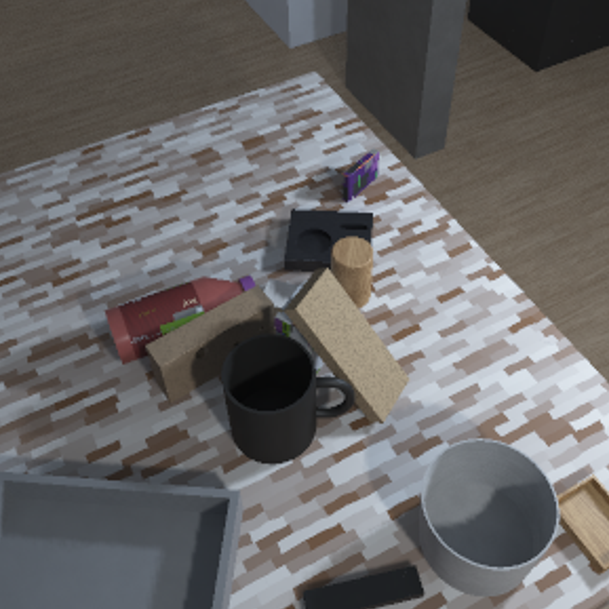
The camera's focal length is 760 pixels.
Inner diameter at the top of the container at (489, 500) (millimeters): 106 mm
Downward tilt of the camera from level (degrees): 52 deg
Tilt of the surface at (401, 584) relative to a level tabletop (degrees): 1 deg
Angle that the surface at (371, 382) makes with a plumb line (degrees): 40 deg
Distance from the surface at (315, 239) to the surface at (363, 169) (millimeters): 116 mm
